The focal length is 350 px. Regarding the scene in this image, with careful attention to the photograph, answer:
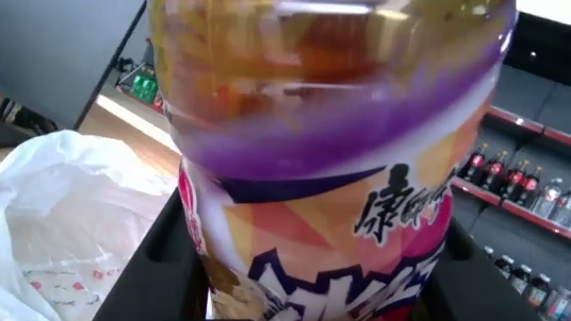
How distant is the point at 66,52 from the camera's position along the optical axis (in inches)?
24.67

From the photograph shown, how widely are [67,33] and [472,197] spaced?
187.5 centimetres

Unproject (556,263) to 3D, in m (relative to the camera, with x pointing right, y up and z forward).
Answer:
(1.263, -0.481, 1.669)

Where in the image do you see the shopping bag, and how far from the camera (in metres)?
[38, 234], 0.417 metres

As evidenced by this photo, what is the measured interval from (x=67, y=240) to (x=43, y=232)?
3.4cm

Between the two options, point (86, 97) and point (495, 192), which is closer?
point (86, 97)

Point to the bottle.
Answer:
(326, 170)

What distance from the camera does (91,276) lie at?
0.42 m

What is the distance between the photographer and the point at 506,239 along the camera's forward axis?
175.6 centimetres

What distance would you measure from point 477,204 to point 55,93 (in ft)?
6.17

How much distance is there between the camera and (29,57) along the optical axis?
2.057 feet

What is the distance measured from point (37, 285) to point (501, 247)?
1.96 meters

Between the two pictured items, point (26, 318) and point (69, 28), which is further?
point (69, 28)

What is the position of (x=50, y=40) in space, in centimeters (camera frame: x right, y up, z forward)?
(-43.2, 22.1, 63.2)

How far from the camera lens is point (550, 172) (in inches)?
66.25

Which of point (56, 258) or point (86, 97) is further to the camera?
point (86, 97)

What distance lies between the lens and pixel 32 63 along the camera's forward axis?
0.62 meters

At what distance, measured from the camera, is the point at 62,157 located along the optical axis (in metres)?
0.42

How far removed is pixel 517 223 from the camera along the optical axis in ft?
5.72
